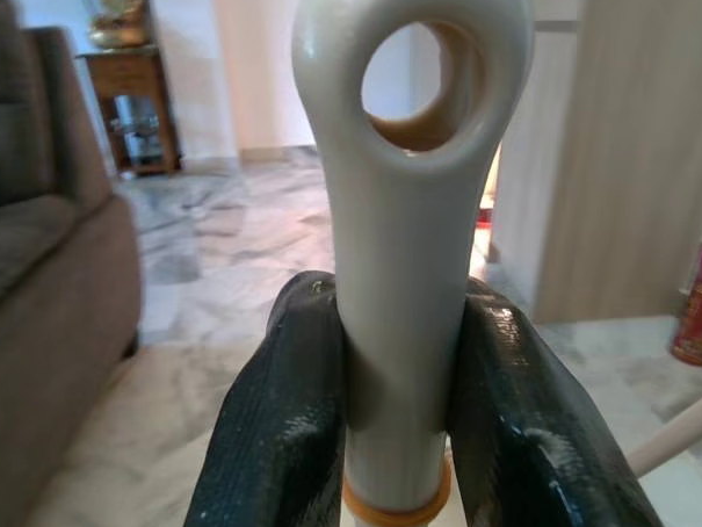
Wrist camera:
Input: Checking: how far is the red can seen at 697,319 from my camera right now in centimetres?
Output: 107.4 cm
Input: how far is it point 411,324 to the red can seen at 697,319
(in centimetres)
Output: 128.8 cm
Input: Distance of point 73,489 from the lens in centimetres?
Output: 90.5 cm
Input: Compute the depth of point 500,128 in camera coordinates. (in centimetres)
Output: 6.3 cm
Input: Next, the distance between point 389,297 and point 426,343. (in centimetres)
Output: 1.1 cm
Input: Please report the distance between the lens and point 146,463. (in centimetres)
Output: 94.6 cm
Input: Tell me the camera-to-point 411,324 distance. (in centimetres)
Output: 6.9 cm
